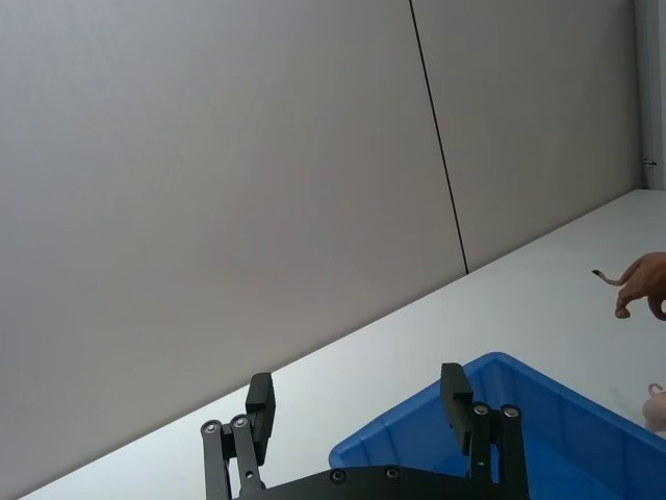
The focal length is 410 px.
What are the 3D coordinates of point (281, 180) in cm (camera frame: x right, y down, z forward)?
(-6.9, -8.2, 53.2)

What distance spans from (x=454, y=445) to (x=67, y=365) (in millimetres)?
432

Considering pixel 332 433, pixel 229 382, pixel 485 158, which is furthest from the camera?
pixel 485 158

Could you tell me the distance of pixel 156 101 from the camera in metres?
0.464

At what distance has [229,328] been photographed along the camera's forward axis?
0.539 metres

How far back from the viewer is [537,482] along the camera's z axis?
31.2 centimetres

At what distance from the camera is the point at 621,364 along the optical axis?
0.402m

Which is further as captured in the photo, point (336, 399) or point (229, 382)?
point (229, 382)

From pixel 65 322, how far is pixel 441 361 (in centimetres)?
43.7

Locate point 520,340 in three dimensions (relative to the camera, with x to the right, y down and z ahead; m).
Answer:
(0.219, 0.113, 0.479)

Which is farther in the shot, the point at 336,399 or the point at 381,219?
the point at 381,219

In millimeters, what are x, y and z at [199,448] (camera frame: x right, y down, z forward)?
(-153, 230, 460)

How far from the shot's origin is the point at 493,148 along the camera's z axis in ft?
2.135

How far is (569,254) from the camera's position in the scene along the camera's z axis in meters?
0.629

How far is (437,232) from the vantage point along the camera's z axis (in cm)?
63.9

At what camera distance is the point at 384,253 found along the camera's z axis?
0.609 m

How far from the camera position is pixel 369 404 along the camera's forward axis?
0.450 metres

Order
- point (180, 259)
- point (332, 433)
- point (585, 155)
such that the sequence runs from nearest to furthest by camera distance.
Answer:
point (332, 433) → point (180, 259) → point (585, 155)

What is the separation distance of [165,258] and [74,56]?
0.236 meters

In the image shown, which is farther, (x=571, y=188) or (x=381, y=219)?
(x=571, y=188)

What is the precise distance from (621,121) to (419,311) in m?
0.539

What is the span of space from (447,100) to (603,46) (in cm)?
33.2

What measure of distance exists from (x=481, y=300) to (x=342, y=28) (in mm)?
414
